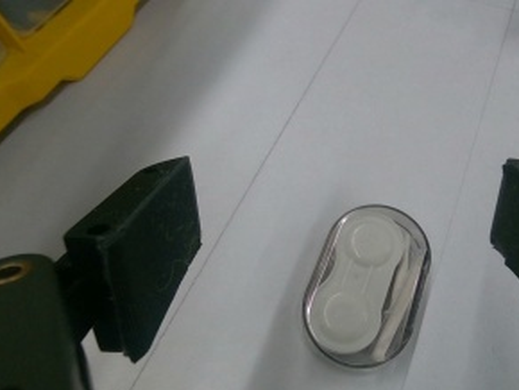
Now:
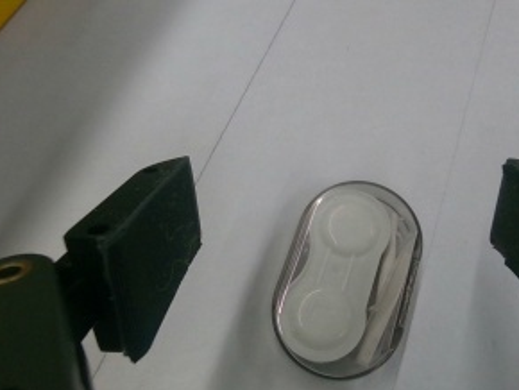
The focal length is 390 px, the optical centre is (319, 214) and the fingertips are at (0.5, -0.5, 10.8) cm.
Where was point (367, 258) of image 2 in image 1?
[384, 269]
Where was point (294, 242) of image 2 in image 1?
[322, 254]
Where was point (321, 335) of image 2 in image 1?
[343, 330]
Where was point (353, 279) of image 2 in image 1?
[371, 285]
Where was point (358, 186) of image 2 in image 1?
[377, 209]
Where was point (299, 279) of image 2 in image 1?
[326, 284]
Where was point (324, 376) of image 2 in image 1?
[345, 364]
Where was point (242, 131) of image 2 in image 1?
[279, 162]
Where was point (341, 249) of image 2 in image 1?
[362, 260]
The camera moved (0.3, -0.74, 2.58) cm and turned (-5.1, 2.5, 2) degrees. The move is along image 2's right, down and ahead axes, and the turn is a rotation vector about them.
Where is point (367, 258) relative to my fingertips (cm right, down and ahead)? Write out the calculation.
Match in image 1: (384, 269)
Lens distortion: small
With the camera's turn undone = (384, 269) rotated by (5.1, -2.5, -2) degrees = (367, 232)
Disparity in y = 232 - 258 = -26 px
Pixels from centre = 232 - 214 = 18 px
Depth = (focal length * move down - pixels from centre * move ahead) / disparity = (390 * (-0.74) - 18 * 2.58) / (-26) = (-288.6 - 46.44) / (-26) = -335.04 / (-26) = 12.9 cm
Right of the camera = (x - centre x) * depth / focal length = (367 - 319) * 12.9 / 390 = 1.6 cm
Down from the camera = (y - centre y) * depth / focal length = (258 - 214) * 12.9 / 390 = 1.5 cm
Offset = (right, down, depth) - fingertips = (1.6, 1.5, 12.9) - (0.5, -0.5, 10.8) = (1.1, 2.0, 2.1) cm
Between the fingers? no
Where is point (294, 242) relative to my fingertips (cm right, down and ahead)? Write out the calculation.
Match in image 1: (322, 254)
Lens distortion: small
With the camera's turn undone = (322, 254) rotated by (5.1, -2.5, -2) degrees = (306, 219)
Disparity in y = 219 - 242 = -23 px
Pixels from centre = 219 - 214 = 5 px
Depth = (focal length * move down - pixels from centre * move ahead) / disparity = (390 * (-0.74) - 5 * 2.58) / (-23) = (-288.6 - 12.9) / (-23) = -301.5 / (-23) = 13.1 cm
Right of the camera = (x - centre x) * depth / focal length = (294 - 319) * 13.1 / 390 = -0.8 cm
Down from the camera = (y - centre y) * depth / focal length = (242 - 214) * 13.1 / 390 = 0.9 cm
Offset = (right, down, depth) - fingertips = (-0.8, 0.9, 13.1) - (0.5, -0.5, 10.8) = (-1.3, 1.4, 2.3) cm
Between the fingers? no
